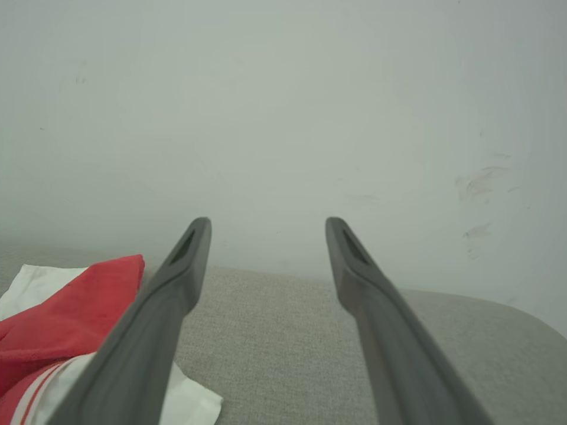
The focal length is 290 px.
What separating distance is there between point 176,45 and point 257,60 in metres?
0.142

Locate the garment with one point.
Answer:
[66,307]

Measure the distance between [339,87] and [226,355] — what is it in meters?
0.429

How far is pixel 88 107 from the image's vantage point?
51.5cm

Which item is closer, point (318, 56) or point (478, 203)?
point (318, 56)

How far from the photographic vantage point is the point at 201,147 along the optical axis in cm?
52.8

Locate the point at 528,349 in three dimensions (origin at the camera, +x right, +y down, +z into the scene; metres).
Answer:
(0.262, 0.147, 0.312)

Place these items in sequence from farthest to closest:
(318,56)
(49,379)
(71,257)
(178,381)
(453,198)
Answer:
(453,198)
(318,56)
(71,257)
(178,381)
(49,379)

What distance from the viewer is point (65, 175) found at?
0.565 metres

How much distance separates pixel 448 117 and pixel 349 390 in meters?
0.447

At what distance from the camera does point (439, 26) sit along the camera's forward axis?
440 mm

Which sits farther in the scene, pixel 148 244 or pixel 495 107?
pixel 148 244

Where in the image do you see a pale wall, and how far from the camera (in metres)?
[267,107], 0.496 metres

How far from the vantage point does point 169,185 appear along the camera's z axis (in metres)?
0.557

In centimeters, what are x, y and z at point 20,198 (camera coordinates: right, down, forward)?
(-59.0, -3.1, 59.2)

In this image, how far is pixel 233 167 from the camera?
1.760 feet

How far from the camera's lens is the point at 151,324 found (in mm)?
68

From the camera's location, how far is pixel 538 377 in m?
0.275

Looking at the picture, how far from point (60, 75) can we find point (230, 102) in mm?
331
